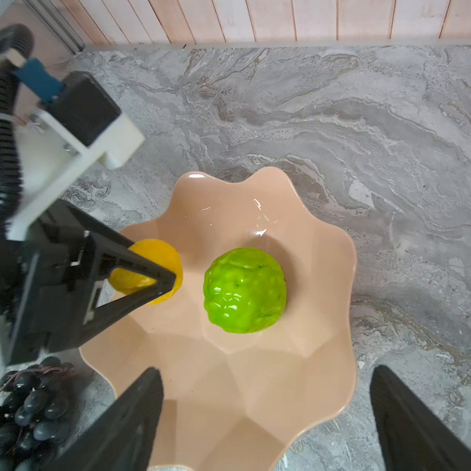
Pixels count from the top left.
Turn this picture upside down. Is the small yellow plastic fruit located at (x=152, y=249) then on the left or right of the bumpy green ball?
right

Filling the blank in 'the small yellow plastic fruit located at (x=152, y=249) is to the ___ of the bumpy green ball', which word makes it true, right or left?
left

